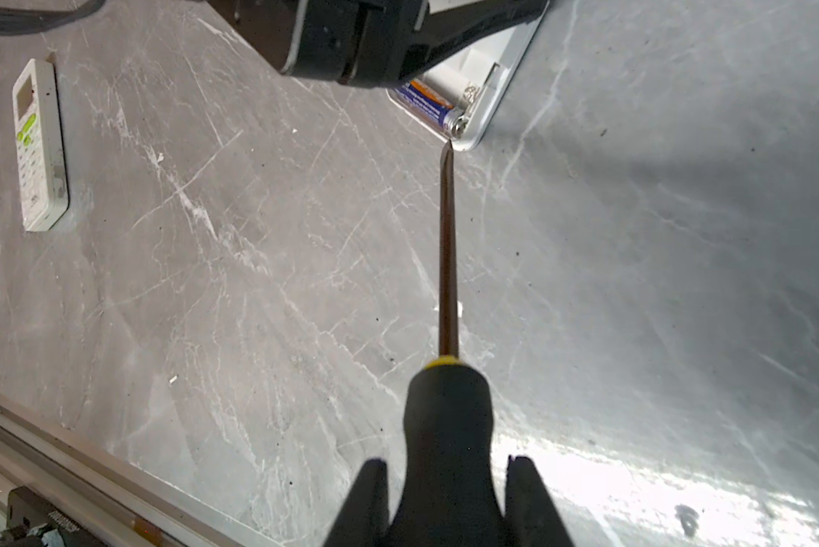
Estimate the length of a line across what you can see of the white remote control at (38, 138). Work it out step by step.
Physical span ≈ 14.5 cm
Edge pixels: (31, 60), (47, 228)
Span in the image = sqrt((47 - 31)^2 + (228 - 60)^2) = 169 px
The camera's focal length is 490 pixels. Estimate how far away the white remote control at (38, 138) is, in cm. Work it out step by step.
Depth = focal length * physical span / span in the image = 490 * 14.5 / 169 = 42.0 cm
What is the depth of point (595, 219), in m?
0.173
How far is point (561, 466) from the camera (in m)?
0.175
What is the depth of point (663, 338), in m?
0.159
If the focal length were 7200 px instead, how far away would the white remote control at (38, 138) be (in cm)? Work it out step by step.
Depth = focal length * physical span / span in the image = 7200 * 14.5 / 169 = 617.8 cm
